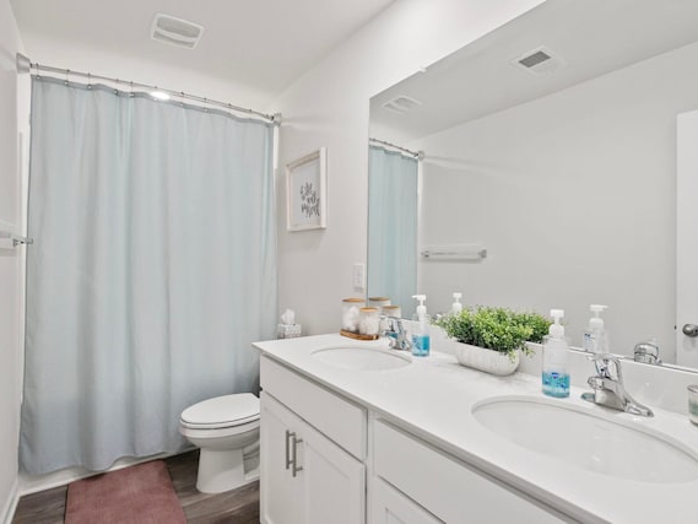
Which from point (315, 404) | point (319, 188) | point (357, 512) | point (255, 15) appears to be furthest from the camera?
point (319, 188)

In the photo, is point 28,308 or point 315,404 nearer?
point 315,404

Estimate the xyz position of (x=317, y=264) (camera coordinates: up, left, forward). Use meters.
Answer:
(-0.01, 0.19, 2.22)

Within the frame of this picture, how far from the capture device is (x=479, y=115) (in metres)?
1.36

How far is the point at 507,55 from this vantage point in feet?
4.16

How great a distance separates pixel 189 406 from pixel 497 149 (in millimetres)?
2128

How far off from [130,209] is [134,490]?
1500 millimetres

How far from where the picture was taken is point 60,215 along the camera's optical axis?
1917 mm

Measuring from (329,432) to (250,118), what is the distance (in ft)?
6.88

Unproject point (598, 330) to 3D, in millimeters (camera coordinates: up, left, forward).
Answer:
(-185, -671, 1025)

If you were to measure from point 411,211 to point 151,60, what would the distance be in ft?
5.85

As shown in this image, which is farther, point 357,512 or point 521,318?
point 521,318

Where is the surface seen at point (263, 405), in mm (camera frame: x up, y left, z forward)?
(-611, 367, 1582)

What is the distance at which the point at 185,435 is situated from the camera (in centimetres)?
185

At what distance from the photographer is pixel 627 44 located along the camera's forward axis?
1.00 metres

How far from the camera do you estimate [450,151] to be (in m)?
1.48

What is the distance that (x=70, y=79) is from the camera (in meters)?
2.04

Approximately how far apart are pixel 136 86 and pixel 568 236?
236 centimetres

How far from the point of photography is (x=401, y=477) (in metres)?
0.88

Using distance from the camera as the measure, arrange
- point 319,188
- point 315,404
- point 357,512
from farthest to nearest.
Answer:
1. point 319,188
2. point 315,404
3. point 357,512

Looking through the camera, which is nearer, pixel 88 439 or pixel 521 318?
pixel 521 318

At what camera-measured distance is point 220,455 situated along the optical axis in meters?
1.95

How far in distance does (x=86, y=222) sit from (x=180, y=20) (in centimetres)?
115
